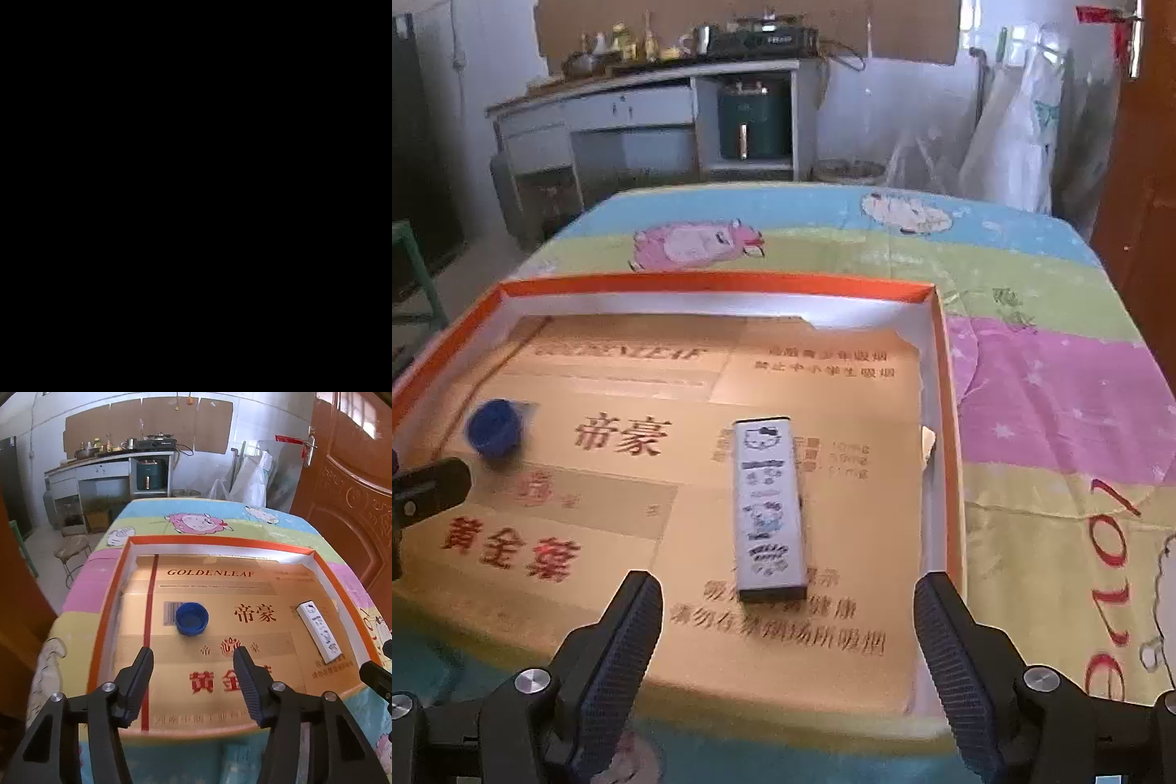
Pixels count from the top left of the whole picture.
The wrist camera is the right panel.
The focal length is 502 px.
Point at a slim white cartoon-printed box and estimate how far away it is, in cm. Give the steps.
Position in the image: (770, 507)
Edges: (733, 511), (801, 507)
Apparent size = √((801 - 733)² + (511 - 507)²) = 68 px
Physical size ≈ 2.6 cm
Depth = focal length · physical size / apparent size = 502 · 2.6 / 68 = 19.2 cm
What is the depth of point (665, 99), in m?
1.280
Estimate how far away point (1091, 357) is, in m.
0.277
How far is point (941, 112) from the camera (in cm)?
152.6
